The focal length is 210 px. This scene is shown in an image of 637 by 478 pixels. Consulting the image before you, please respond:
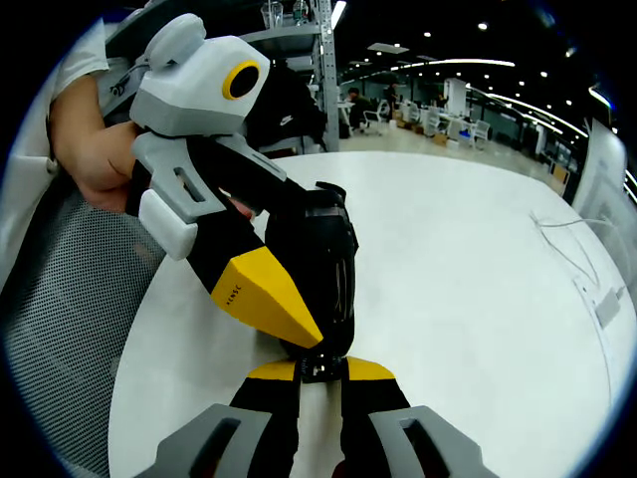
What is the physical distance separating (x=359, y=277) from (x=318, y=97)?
3.266 ft

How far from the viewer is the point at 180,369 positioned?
0.112 metres

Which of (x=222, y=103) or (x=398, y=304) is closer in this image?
(x=222, y=103)

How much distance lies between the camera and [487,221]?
234 millimetres

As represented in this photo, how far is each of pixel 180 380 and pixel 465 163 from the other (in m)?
0.677

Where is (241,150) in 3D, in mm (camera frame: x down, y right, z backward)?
(-75, -58, -135)

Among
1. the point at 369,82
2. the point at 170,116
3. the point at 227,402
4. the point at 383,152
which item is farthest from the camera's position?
the point at 369,82

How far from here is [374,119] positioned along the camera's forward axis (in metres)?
2.913

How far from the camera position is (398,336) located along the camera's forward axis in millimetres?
133

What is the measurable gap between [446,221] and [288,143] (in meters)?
0.771

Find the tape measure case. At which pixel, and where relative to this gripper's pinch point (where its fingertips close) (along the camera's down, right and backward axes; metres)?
[323,250], offset (-0.063, -0.003, 0.032)

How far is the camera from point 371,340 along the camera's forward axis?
0.435 ft

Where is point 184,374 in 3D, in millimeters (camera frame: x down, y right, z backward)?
(88, -98, -110)

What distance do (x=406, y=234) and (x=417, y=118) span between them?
4177mm

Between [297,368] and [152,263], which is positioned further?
[152,263]

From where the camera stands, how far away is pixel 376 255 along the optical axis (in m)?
0.193

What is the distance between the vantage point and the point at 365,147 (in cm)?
248.6

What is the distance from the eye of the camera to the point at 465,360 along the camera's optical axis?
0.360 ft
